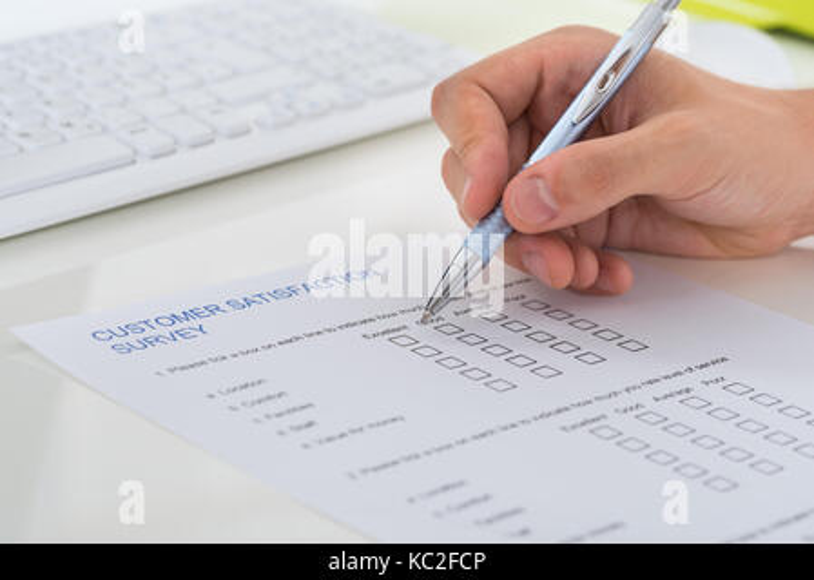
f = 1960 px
the pen clip at [600, 87] distance from viewpoint: 68 centimeters.
